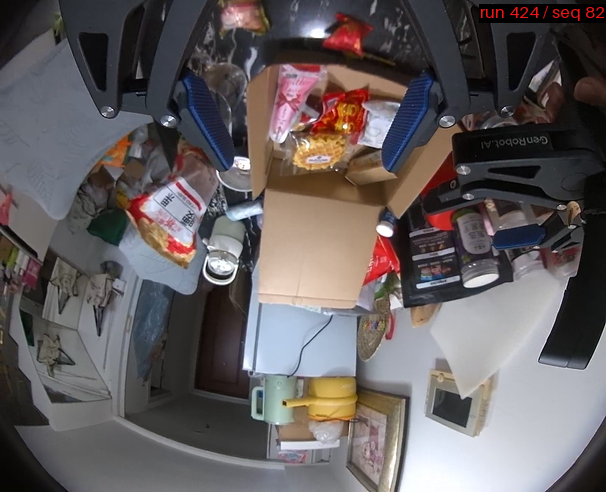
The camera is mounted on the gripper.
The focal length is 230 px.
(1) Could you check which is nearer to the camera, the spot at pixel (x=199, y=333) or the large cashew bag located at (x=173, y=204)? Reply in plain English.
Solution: The large cashew bag located at (x=173, y=204) is closer.
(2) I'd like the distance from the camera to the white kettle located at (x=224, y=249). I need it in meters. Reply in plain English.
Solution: I'd say 0.603 meters.
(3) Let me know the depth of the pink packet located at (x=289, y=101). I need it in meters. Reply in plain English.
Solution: It's roughly 0.312 meters from the lens.
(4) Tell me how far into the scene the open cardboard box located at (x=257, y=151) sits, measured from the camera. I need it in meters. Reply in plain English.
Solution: 0.317 meters from the camera.
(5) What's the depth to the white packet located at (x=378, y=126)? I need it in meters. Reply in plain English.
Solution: Roughly 0.327 meters from the viewpoint.
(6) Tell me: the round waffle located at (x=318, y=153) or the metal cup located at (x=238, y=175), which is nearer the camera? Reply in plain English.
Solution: That would be the round waffle.
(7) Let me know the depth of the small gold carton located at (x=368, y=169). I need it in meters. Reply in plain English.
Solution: It's 0.387 meters away.
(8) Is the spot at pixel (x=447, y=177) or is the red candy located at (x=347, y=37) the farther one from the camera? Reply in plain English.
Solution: My answer is the spot at pixel (x=447, y=177).
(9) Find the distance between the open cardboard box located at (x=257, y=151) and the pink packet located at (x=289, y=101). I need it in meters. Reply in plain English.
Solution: Somewhere around 0.092 meters.
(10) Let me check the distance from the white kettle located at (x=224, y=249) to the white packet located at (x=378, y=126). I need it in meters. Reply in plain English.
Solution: That's roughly 0.482 meters.
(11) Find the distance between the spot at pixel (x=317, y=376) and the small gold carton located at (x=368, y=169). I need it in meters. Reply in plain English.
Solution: Estimated: 0.893 meters.
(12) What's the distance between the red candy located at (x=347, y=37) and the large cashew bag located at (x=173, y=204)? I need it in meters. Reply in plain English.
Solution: 0.373 meters
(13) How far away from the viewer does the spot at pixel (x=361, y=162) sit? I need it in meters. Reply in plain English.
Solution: Close to 0.407 meters.
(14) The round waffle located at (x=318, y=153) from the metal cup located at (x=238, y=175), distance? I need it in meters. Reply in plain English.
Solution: Straight line: 0.206 meters.
